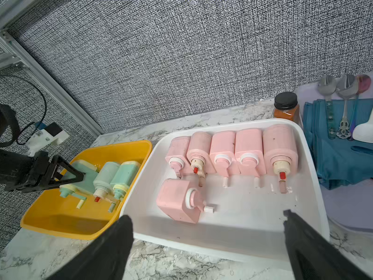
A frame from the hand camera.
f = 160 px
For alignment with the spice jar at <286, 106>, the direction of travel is right.
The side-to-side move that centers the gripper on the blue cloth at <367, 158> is 0.285 m right.
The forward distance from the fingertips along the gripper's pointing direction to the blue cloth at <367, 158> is 0.174 m.
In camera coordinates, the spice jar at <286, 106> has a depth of 0.319 m.
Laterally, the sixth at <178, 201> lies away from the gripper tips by 0.054 m left.
